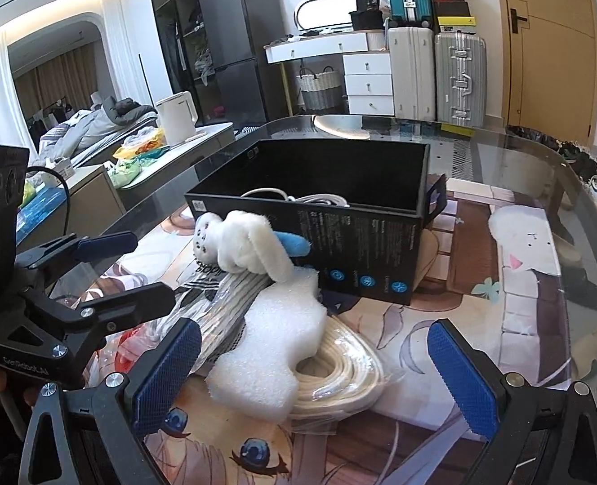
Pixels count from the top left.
Query: which is deeper point (474, 59) or point (412, 267)
Tell me briefly.
Result: My answer is point (474, 59).
Query: In this picture, how far from the camera is point (180, 248) (inches)? Tell me briefly.
Result: 11.0 inches or so.
Query: Report the depth value at point (318, 474). Measure in inches. Tell me briefly.
Result: Approximately 4.1 inches.
Query: Camera-to-point (159, 38) range (inches)? Tell me briefly.
Result: 84.1 inches.
